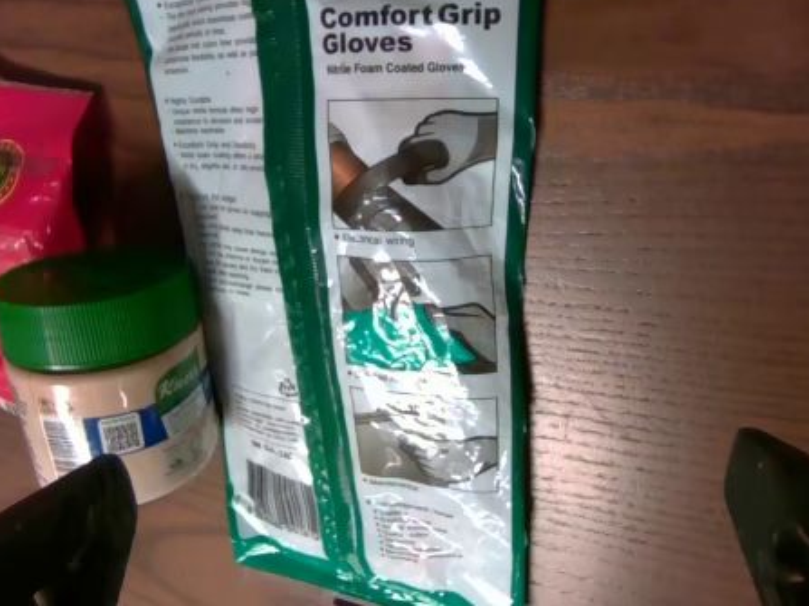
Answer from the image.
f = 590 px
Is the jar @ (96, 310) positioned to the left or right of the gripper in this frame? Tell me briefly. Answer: left
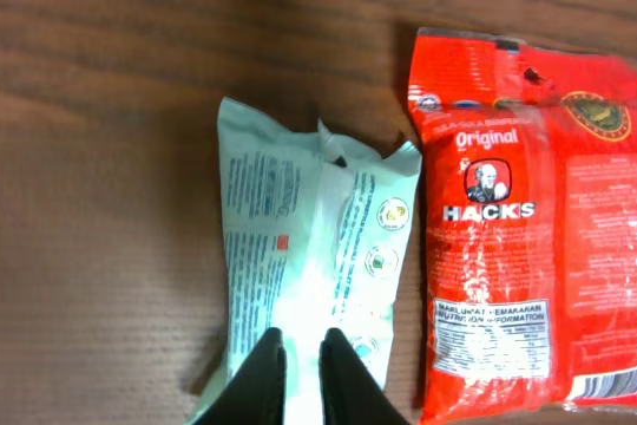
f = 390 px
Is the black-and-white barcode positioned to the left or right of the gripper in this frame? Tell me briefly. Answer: right
